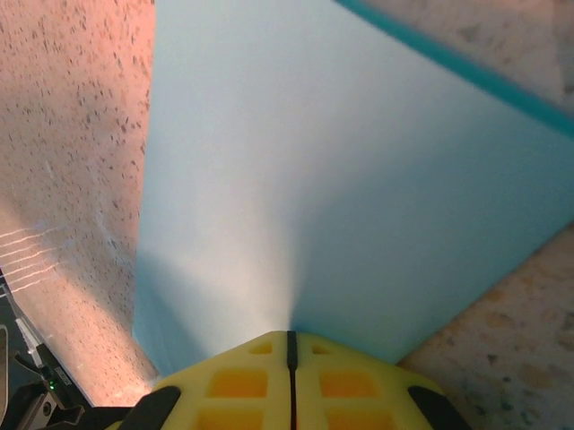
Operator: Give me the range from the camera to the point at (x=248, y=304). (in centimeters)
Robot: 10.5
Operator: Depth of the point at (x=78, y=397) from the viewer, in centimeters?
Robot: 43.2
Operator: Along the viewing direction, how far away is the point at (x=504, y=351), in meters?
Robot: 0.057
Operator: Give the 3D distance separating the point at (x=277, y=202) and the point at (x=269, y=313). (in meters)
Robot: 0.036
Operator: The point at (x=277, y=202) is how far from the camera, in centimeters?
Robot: 8.2
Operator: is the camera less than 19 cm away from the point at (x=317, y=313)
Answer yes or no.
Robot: Yes.
